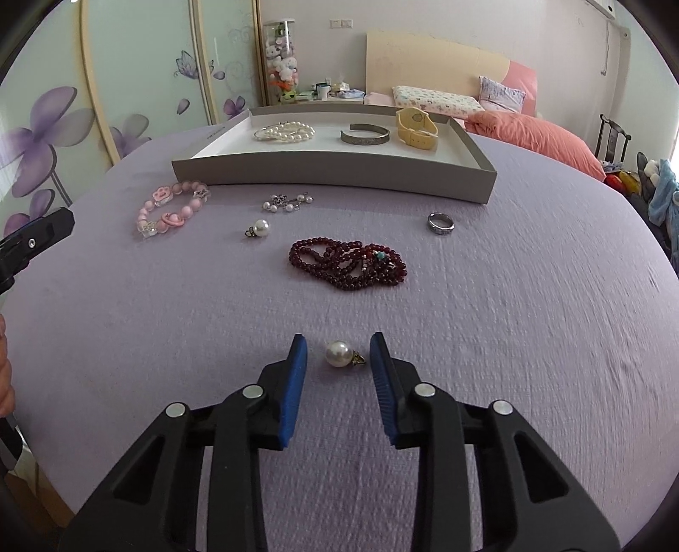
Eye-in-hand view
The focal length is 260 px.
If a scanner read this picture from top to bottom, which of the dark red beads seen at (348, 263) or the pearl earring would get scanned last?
the pearl earring

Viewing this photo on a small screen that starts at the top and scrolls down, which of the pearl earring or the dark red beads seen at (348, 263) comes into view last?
the pearl earring

